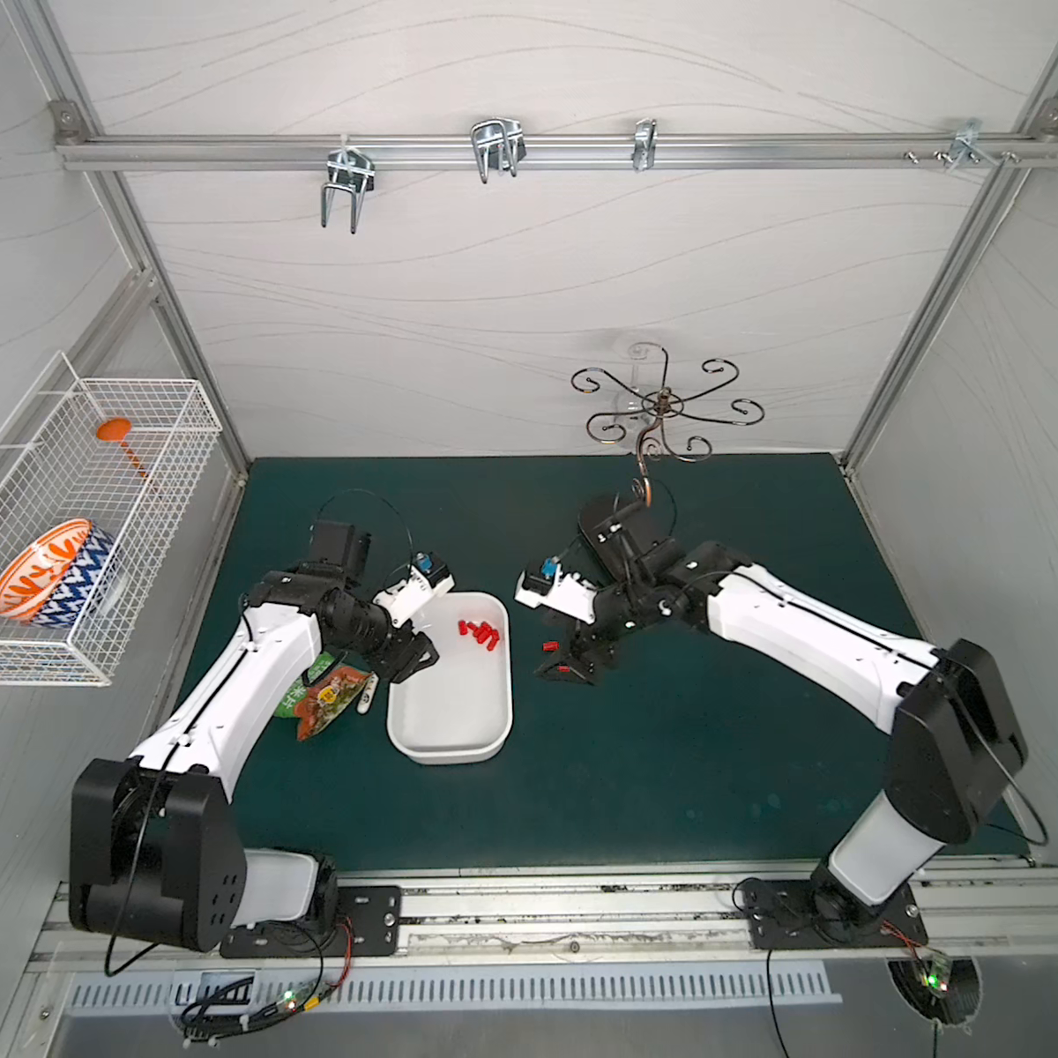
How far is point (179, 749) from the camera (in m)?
0.45
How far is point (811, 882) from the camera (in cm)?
69.9
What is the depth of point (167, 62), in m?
0.77
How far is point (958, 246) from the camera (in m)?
0.94
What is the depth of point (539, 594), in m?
0.72
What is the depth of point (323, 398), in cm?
116.2
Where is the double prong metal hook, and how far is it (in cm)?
(351, 168), 79.8 cm
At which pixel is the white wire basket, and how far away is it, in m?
(39, 562), 0.662 m
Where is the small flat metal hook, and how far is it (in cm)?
(644, 150), 79.5 cm
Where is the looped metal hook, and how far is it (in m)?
(503, 140), 0.772 m
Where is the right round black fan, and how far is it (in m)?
(946, 988), 0.727 m
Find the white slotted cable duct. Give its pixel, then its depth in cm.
(794, 984), 71.8 cm
